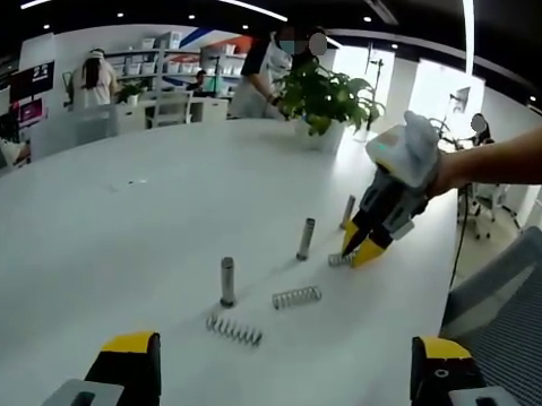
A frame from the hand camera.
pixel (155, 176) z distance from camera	0.49 m
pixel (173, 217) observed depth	0.35 m
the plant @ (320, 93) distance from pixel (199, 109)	2.36 m
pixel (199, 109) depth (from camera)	2.70 m
